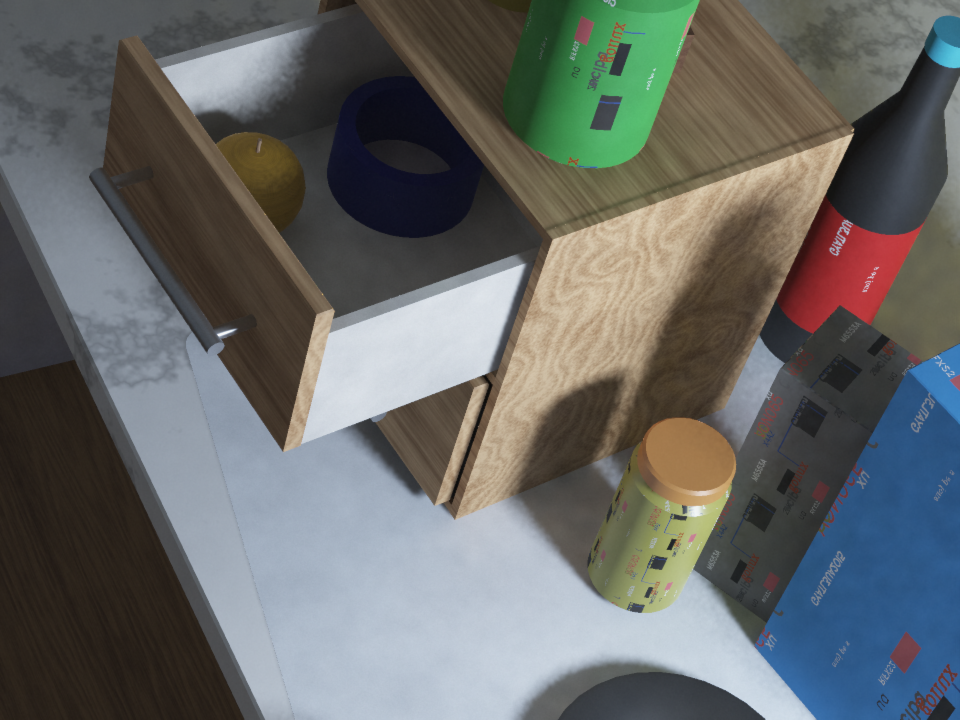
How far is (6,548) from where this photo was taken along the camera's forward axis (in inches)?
88.89

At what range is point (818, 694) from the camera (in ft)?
4.83

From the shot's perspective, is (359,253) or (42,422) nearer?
(359,253)

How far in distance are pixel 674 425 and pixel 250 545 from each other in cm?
28.1

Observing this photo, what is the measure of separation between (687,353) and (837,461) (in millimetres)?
168

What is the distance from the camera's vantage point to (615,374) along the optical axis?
1.50 meters

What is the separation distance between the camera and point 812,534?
145.0cm

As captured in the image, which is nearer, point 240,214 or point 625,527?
point 240,214

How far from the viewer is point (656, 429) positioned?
4.701ft

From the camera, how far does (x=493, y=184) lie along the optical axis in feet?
4.98

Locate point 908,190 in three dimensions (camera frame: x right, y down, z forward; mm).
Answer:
(283, -112, 1535)

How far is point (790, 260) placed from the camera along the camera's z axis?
151.5 cm

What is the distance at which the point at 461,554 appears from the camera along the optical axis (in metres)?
1.51

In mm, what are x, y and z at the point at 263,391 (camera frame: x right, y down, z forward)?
(-125, 18, 1346)

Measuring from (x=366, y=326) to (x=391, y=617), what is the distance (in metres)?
0.25

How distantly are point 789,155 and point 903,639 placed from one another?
29.8 centimetres

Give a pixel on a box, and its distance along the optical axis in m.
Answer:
(800, 457), 1.418 m

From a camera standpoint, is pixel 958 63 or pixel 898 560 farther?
pixel 958 63
